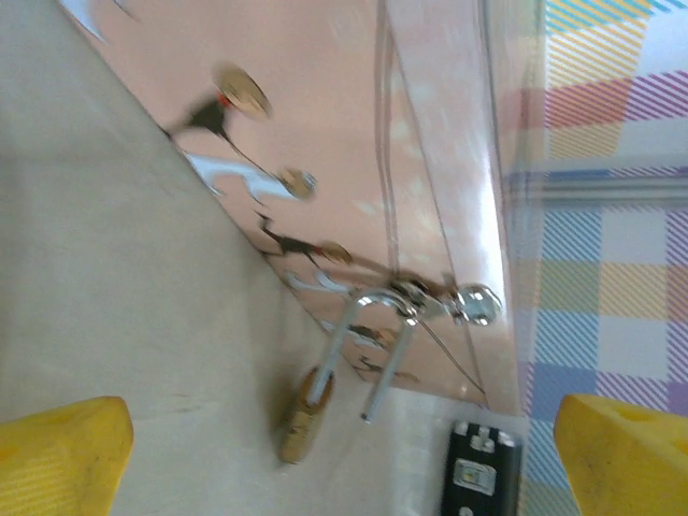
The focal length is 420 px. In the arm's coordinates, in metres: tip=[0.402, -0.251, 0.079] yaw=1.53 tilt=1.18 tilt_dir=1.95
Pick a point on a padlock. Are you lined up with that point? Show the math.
Padlock: pixel (304, 414)
Spot straight below the gripper: (155, 382)
Gap right in the image ≈ 0.049 m
Gap up in the image ≈ -0.026 m
Image right, in the arm's axes = (cos(yaw), sin(yaw)) = (cos(1.53), sin(1.53)) = (0.041, 0.999)
Image up, in the arm's axes = (-sin(yaw), cos(yaw)) = (-0.999, 0.041)
Move = gap right × image right + gap up × image up = 0.049 × (0.041, 0.999) + (-0.026) × (-0.999, 0.041) = (0.028, 0.048) m
Target = tip + move = (0.402, -0.251) + (0.028, 0.048) = (0.430, -0.203) m
Length of the move = √(0.028² + 0.048²) = 0.056 m
Lined up (within 0.02 m)? 0.056 ≥ 0.02, so no
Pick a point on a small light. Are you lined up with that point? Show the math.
Small light: pixel (482, 474)
Spot straight below the gripper: (155, 382)
Gap right in the image ≈ 0.364 m
Gap up in the image ≈ -0.216 m
Image right, in the arm's axes = (cos(yaw), sin(yaw)) = (cos(1.53), sin(1.53)) = (0.041, 0.999)
Image up, in the arm's axes = (-sin(yaw), cos(yaw)) = (-0.999, 0.041)
Move = gap right × image right + gap up × image up = 0.364 × (0.041, 0.999) + (-0.216) × (-0.999, 0.041) = (0.231, 0.355) m
Target = tip + move = (0.402, -0.251) + (0.231, 0.355) = (0.633, 0.104) m
Length of the move = √(0.231² + 0.355²) = 0.424 m
Lined up (within 0.02 m)? 0.424 ≥ 0.02, so no
